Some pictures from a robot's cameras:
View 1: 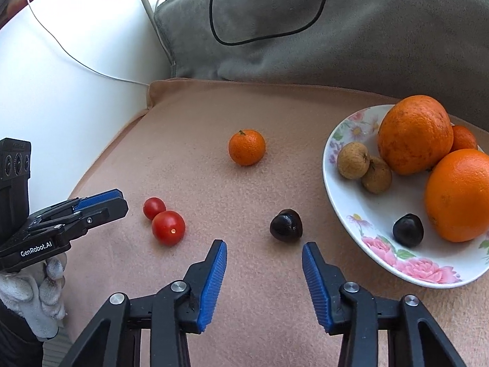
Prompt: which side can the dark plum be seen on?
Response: Right.

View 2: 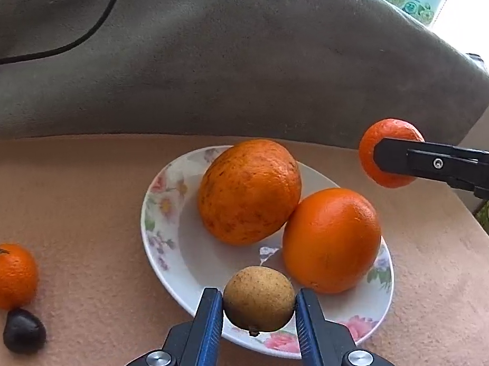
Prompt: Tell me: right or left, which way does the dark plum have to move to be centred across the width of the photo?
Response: Right.

